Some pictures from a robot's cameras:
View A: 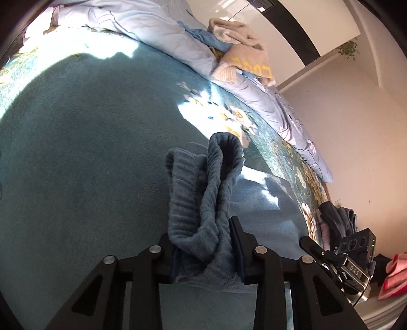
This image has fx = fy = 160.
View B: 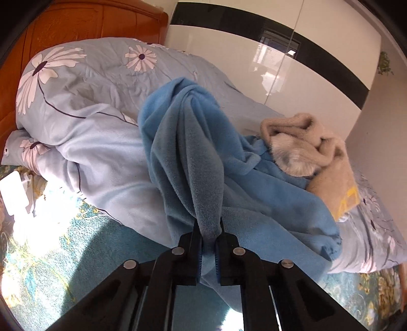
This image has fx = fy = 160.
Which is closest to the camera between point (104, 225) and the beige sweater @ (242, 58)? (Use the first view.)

point (104, 225)

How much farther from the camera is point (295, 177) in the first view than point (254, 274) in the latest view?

15.5 inches

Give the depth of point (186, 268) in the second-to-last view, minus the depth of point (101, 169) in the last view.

-3.5 inches

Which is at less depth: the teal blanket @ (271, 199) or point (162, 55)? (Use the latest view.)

the teal blanket @ (271, 199)

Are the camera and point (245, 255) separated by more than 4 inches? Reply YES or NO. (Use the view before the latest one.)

NO

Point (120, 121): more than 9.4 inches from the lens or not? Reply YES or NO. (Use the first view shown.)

NO

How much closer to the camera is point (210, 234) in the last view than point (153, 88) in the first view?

4.3 inches

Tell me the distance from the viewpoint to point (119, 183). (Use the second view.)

7.0 inches

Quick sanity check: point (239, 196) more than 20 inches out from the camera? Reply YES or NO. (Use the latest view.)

NO

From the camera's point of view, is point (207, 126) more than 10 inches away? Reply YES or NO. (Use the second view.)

NO

